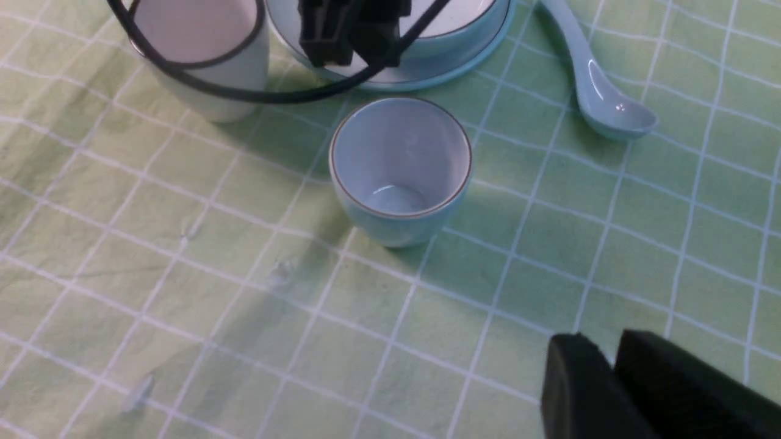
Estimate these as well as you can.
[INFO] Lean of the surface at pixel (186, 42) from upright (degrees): 21
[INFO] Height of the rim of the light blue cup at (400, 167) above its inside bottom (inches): 3.0
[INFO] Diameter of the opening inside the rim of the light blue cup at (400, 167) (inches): 2.6
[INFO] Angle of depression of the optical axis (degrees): 66
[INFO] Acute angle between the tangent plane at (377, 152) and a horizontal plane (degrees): 83
